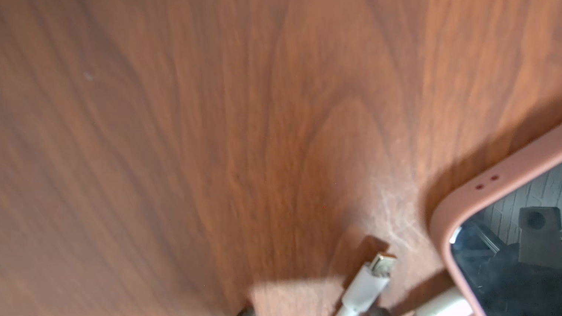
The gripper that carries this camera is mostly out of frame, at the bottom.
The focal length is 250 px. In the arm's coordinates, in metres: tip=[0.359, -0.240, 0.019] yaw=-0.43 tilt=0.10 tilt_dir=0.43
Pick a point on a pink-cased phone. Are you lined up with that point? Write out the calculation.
Pink-cased phone: pixel (511, 174)
Where the gripper would land: (316, 310)
Error right in the picture ~ 0.056 m
Error up in the picture ~ 0.054 m
Picture right, in the arm's axes = (cos(yaw), sin(yaw)) = (cos(-0.43), sin(-0.43)) = (0.909, -0.417)
Picture up, in the arm's axes = (-sin(yaw), cos(yaw)) = (0.417, 0.909)
Move = error right * picture right + error up * picture up = 0.056 * (0.909, -0.417) + 0.054 * (0.417, 0.909) = (0.073, 0.026) m
Target = tip + move = (0.359, -0.240) + (0.073, 0.026) = (0.432, -0.214) m
Distance to move = sqrt(0.073**2 + 0.026**2) = 0.077 m
Lined up (within 0.02 m)? 0.077 >= 0.02, so no
